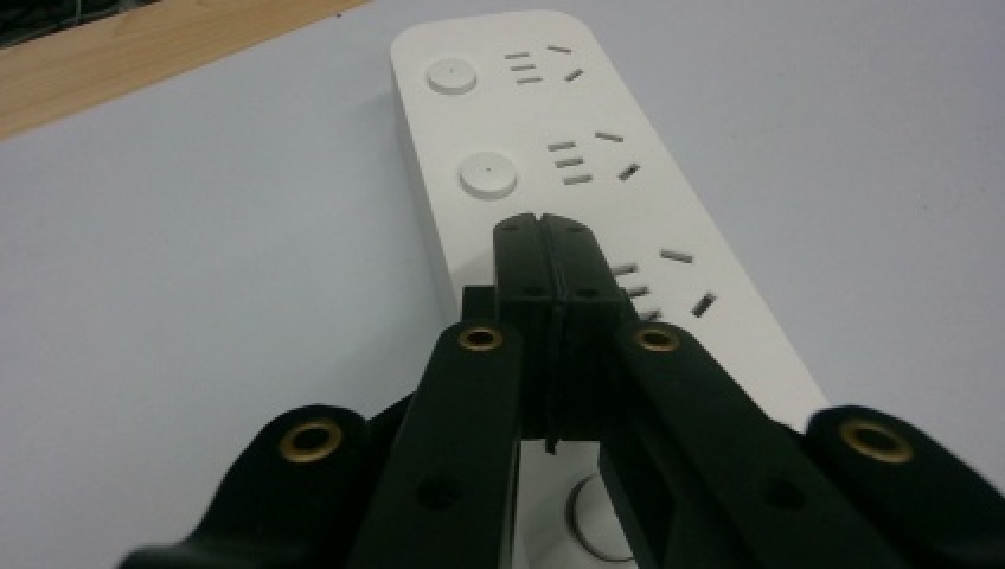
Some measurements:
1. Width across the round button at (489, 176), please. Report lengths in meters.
0.014 m
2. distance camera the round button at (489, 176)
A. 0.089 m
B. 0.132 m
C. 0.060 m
B.
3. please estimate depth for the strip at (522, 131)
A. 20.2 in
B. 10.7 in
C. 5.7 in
C.
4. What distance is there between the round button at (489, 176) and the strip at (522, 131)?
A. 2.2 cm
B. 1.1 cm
A.
